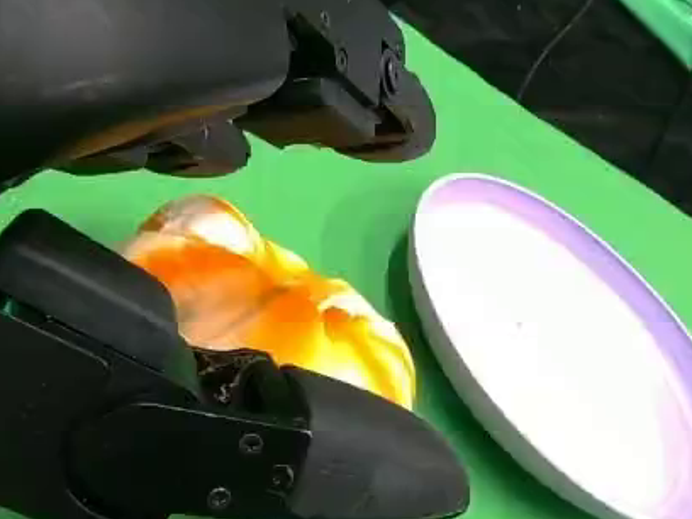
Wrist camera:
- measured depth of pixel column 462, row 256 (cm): 34
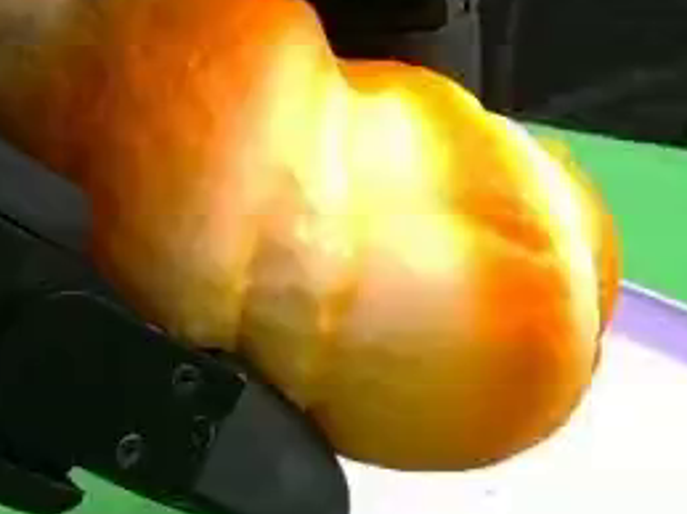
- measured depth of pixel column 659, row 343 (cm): 34
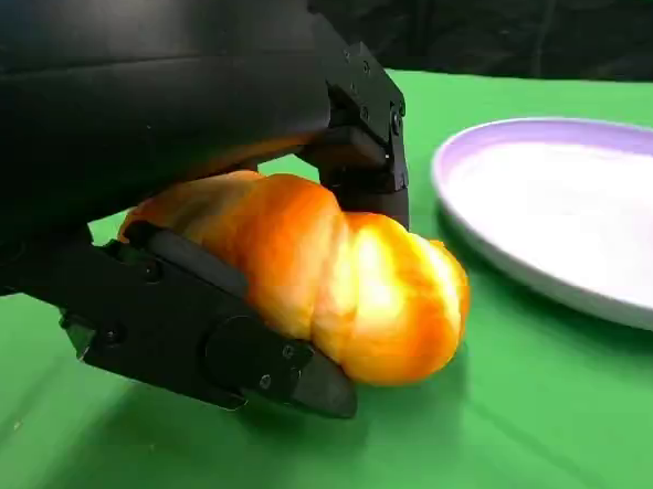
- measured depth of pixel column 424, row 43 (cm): 85
